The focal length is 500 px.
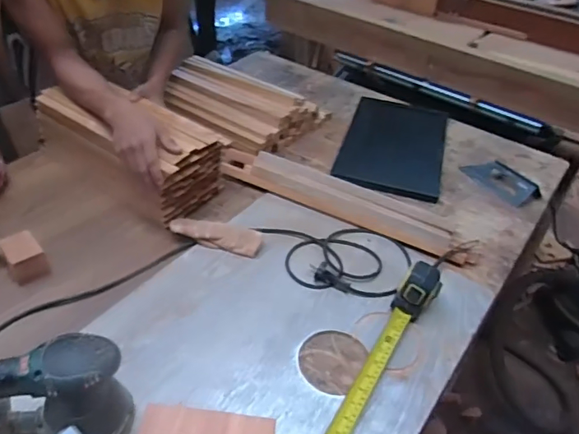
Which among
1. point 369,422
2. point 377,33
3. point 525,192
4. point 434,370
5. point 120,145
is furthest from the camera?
point 377,33

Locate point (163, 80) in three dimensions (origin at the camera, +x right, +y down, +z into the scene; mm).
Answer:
(-287, -309, 1131)

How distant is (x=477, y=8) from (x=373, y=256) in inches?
51.95

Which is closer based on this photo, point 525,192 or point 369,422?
point 369,422

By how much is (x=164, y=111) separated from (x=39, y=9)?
31.4cm

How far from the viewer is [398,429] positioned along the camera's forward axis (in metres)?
0.69

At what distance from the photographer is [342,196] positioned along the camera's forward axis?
1.04 m

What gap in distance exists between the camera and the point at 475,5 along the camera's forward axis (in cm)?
183.4

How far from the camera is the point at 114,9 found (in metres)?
1.02

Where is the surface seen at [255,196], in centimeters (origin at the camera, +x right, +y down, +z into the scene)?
(-7.3, -4.3, 106.4)

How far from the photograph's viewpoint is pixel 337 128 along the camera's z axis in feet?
4.30

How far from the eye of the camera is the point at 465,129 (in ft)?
4.39

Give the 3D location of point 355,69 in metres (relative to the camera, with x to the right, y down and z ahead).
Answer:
(0.222, -0.496, 1.696)

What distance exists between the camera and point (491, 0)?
179.2cm

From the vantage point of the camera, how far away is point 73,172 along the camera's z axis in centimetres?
105.7

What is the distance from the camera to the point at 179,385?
0.71m

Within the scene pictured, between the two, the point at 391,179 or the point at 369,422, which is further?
the point at 391,179

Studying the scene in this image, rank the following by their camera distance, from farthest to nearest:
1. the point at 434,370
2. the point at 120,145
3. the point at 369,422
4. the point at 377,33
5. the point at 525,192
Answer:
the point at 377,33, the point at 525,192, the point at 120,145, the point at 434,370, the point at 369,422

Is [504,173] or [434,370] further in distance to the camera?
[504,173]

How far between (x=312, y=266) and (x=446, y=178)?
482mm

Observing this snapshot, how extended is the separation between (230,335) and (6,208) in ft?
1.80

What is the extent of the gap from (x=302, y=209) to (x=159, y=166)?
1.043 ft

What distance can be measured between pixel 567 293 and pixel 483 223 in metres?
1.02
